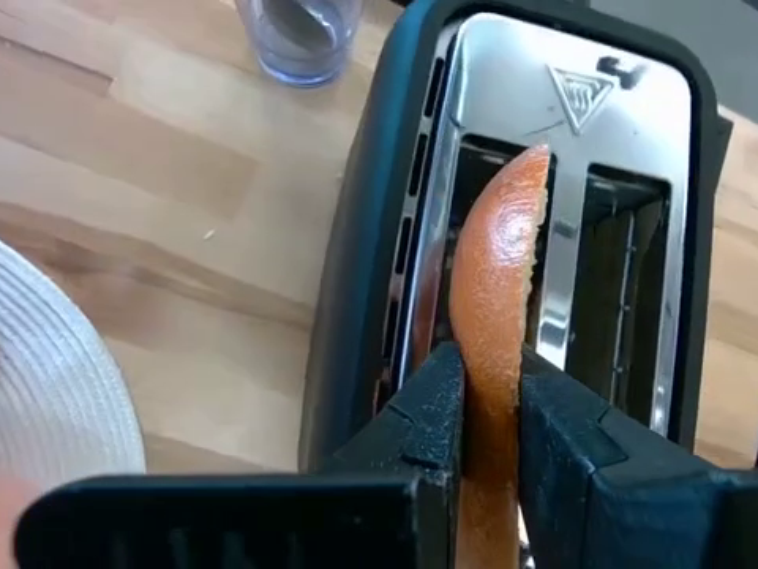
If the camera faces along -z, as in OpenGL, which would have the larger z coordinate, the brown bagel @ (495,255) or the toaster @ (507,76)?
the brown bagel
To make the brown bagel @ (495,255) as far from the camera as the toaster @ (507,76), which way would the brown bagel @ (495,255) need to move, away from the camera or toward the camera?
away from the camera
